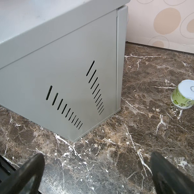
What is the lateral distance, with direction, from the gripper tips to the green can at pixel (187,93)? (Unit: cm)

right: 29.5

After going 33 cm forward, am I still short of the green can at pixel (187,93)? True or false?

false

